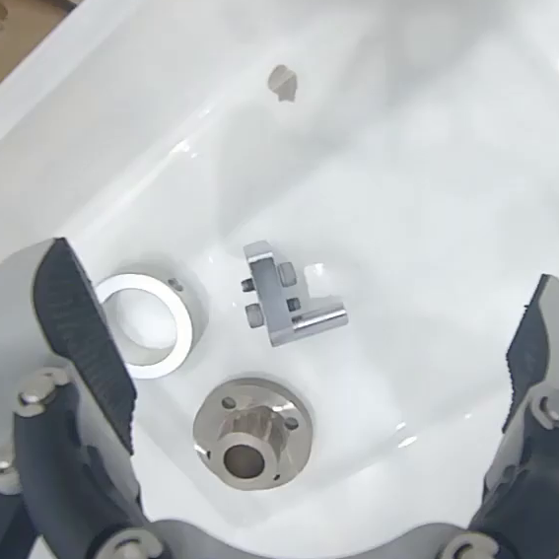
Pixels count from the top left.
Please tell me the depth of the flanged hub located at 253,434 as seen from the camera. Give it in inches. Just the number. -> 8.0
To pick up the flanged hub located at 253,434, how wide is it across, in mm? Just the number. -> 53
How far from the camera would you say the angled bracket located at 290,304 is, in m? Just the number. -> 0.189
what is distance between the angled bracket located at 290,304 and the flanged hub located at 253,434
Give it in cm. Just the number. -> 6.2
